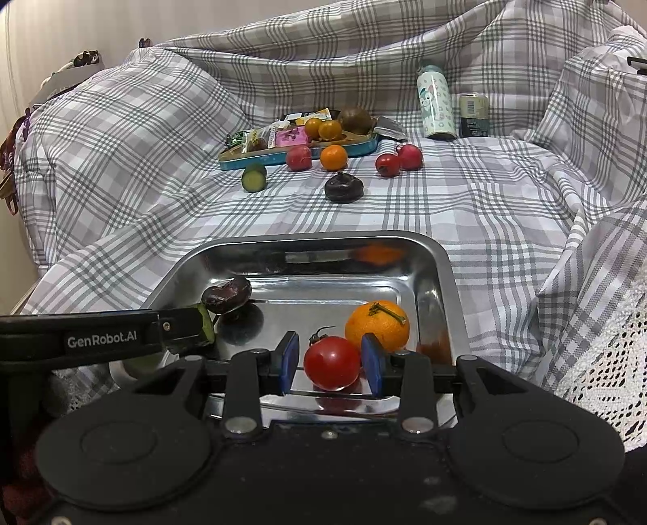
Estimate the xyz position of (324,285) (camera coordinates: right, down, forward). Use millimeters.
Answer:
(-6, 19, 269)

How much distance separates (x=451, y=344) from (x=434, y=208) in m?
0.188

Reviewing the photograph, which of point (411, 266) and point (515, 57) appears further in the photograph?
point (515, 57)

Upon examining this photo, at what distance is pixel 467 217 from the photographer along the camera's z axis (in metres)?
0.284

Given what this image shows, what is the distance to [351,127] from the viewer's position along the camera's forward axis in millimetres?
495

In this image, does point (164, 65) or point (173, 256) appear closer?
point (173, 256)

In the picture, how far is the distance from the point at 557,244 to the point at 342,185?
243 millimetres

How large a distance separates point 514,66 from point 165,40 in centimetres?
87.1

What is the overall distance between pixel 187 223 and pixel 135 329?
11.60 inches

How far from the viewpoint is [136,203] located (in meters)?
0.441

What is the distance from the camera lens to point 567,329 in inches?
4.90

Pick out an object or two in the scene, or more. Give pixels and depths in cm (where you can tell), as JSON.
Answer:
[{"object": "red tomato", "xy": [332, 362], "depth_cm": 16.4}, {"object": "dark brown water chestnut", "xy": [227, 297]}, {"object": "steel tray", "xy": [441, 283], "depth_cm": 20.8}]

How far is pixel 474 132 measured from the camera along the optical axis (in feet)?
1.619

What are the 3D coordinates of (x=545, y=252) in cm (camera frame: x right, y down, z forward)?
(19.7, -1.1, 22.9)

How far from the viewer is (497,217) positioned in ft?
0.915

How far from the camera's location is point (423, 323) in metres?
0.216

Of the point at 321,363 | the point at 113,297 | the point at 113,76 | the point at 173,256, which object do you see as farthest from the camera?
the point at 113,76

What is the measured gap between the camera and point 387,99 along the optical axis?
59.9 centimetres
